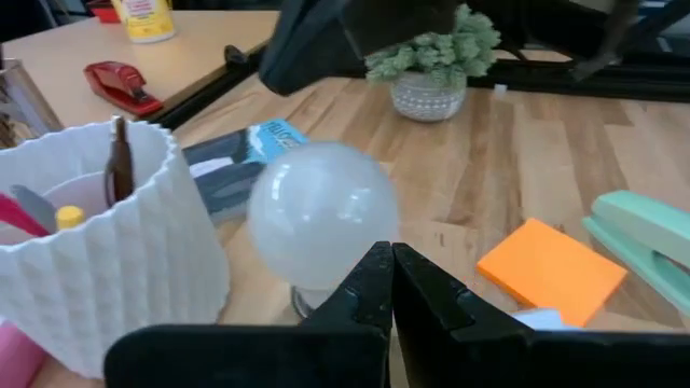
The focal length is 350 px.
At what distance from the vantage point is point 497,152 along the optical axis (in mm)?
382

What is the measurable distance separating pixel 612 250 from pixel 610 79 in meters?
0.320

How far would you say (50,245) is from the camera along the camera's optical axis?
0.143m

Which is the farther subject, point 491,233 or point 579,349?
point 491,233

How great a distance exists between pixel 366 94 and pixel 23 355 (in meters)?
0.455

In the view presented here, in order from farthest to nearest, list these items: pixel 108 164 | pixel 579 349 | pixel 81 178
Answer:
pixel 81 178 > pixel 108 164 > pixel 579 349

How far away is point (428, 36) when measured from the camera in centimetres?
36.7

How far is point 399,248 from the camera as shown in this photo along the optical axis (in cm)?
10.0

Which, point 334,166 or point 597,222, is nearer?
point 334,166

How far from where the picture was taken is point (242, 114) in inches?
19.52

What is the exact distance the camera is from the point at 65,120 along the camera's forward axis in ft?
1.676

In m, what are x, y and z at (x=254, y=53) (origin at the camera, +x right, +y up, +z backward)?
(-0.170, 0.264, -0.637)

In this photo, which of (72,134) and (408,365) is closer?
(408,365)

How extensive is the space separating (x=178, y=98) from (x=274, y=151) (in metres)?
0.260

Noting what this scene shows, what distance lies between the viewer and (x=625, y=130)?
0.397 meters

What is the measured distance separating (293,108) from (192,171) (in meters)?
0.182

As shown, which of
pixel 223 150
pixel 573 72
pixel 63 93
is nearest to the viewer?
pixel 223 150

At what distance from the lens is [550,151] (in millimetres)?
377

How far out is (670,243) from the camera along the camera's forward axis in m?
0.228

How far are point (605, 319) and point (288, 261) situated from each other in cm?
22.2

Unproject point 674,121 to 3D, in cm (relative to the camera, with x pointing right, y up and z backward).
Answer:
(38.3, 9.0, -40.7)

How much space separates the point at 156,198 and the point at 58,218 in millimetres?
39

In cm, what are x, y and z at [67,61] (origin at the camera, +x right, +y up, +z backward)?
(-60.3, 29.2, -74.3)
